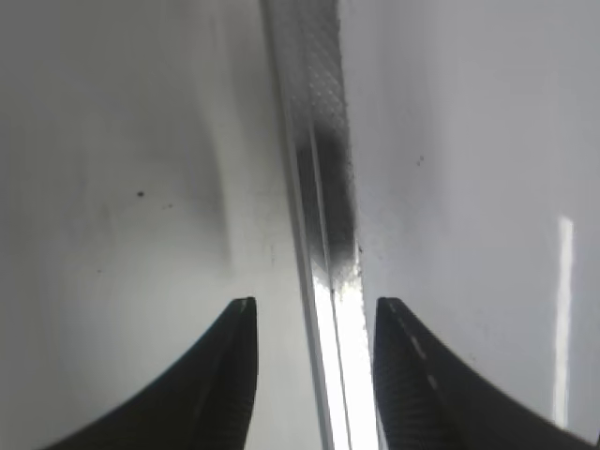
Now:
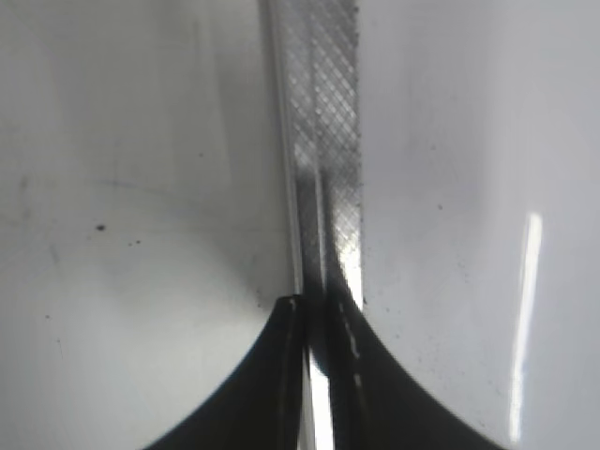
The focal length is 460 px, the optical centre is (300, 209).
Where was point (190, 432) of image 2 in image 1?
on the gripper
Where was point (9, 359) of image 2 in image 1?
[80, 307]
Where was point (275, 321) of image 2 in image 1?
on the gripper
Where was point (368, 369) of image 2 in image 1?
on the gripper
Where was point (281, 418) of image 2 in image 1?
on the gripper
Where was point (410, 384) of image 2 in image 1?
on the gripper
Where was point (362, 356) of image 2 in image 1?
on the gripper
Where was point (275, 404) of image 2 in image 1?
on the gripper
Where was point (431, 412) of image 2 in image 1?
on the gripper
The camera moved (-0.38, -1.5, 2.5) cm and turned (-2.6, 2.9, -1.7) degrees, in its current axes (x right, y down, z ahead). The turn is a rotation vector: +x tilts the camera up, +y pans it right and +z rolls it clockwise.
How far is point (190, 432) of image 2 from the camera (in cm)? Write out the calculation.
Match in image 1: it moves with the camera, so can't triangulate
Depth by eye ≈ 6.5 cm
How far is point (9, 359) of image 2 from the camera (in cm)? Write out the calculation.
Match in image 1: (80, 307)
Lens distortion: small
Corrected for the turn = (80, 307) rotated by (2.6, -2.9, 1.7) degrees = (50, 281)
Shift in y = 281 - 359 = -78 px
Pixels from centre = 281 - 209 = 72 px
Depth = (focal length × move down - pixels from centre × move ahead) / shift = (460 × (-1.5) - 72 × 2.5) / (-78) = (-690 - 180) / (-78) = -870 / (-78) = 11.2 cm
